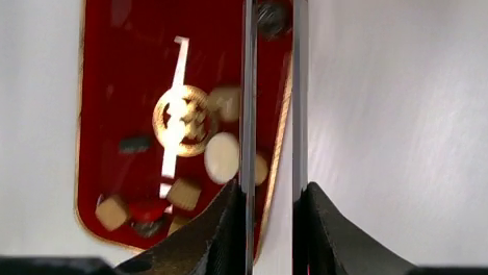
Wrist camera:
To shove the tan square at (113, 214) toward the middle of the image, which side of it do you press on, left or right?
left
If the tan square is the target, is a leftward correction in the camera view the wrong move?
no
If one sentence says the dark red tray at (146, 3) is not left of centre and another says the dark red tray at (146, 3) is not right of centre, which sentence is wrong, the second or the first?
the first
